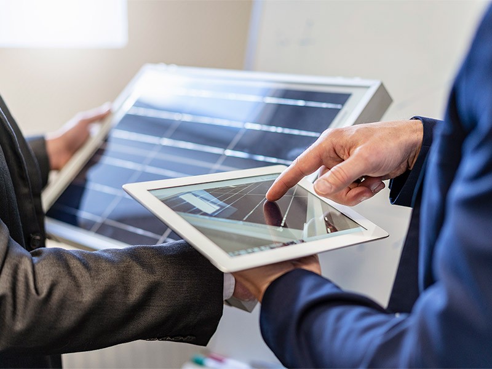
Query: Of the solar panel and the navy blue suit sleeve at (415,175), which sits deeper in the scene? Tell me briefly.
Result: My answer is the solar panel.
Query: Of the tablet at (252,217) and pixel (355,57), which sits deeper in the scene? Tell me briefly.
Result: My answer is pixel (355,57).
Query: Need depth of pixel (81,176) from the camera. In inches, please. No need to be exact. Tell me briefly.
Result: About 45 inches from the camera.
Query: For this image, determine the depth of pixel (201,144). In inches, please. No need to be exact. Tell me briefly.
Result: I'd say 43 inches.
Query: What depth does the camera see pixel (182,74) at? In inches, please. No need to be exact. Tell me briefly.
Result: Maybe 49 inches.
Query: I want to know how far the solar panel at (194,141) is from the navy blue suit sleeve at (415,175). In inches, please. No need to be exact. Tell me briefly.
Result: My estimate is 14 inches.
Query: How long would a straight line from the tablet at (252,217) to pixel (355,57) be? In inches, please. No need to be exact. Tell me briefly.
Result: Approximately 20 inches.
